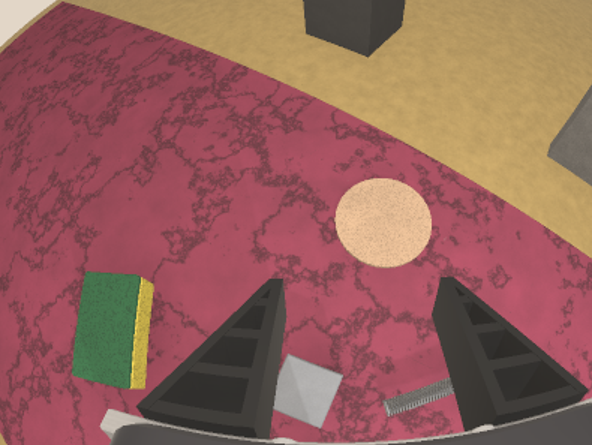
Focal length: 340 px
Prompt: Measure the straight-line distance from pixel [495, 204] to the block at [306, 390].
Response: Approximately 0.270m.

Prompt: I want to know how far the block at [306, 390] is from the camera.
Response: Approximately 0.228m.

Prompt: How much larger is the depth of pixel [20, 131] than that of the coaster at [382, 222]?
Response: Approximately 0.149m.

